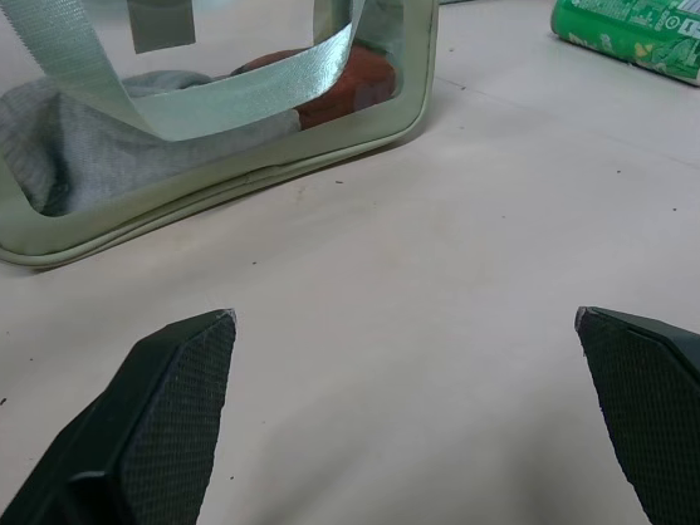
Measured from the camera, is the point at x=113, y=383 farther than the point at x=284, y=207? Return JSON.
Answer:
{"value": false}
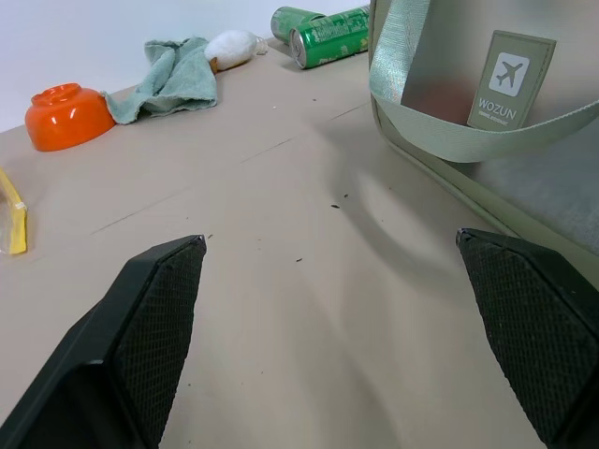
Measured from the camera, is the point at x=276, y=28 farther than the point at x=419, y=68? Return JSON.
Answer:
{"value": true}
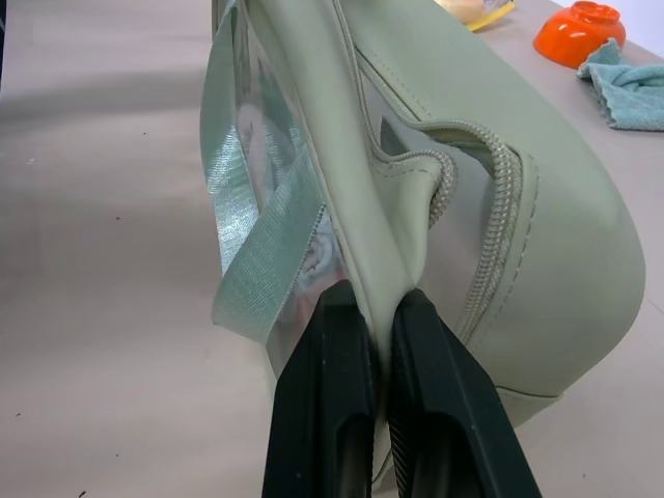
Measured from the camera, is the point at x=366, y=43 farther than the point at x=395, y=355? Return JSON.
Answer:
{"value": true}
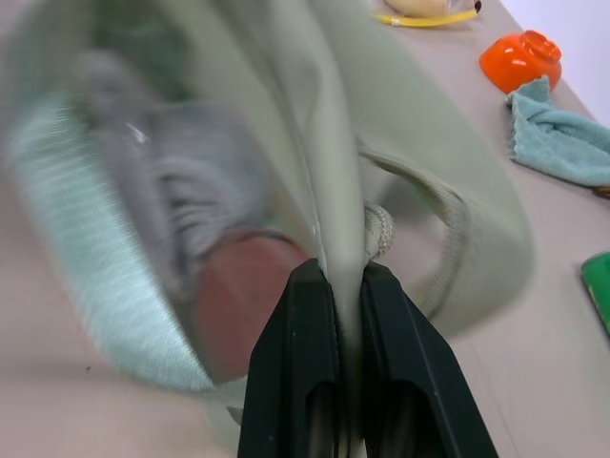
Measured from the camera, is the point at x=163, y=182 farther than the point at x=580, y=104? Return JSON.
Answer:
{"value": false}
